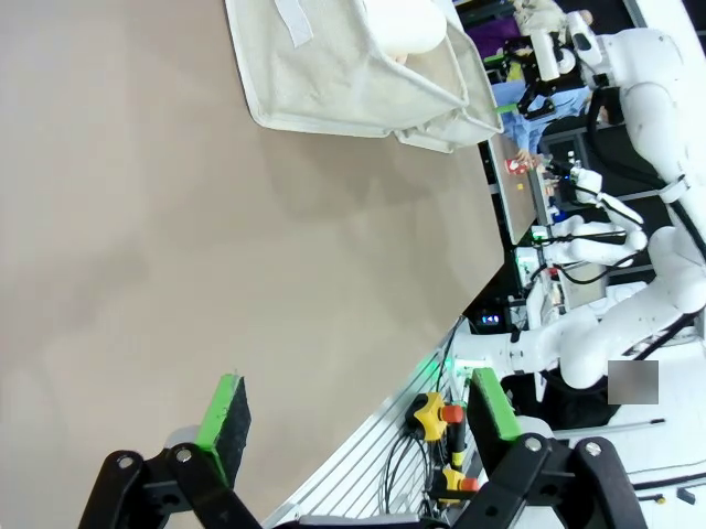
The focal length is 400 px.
distance the point at [360, 125] and the point at [140, 170]
[centimetres] Roughly is fine. 27 cm
How far is the point at [482, 79] to the point at [377, 204]? [centimetres] Roughly is fine. 46 cm
Measure the straight-line distance from the point at [535, 498] to the point at [27, 198]. [centimetres] Roughly is fine. 27 cm
Distance of the point at [140, 170] from the lens? [centimetres] Roughly is fine. 24 cm
Determine the additional camera distance of the point at [377, 204] over the point at [360, 125]. [centimetres] Roughly is fine. 7 cm
I'd like the distance from the camera to the point at [535, 498]. [centimetres] Roughly is fine. 9 cm
Which is nearest the camera out of the point at [27, 198] and the point at [482, 79]? The point at [27, 198]
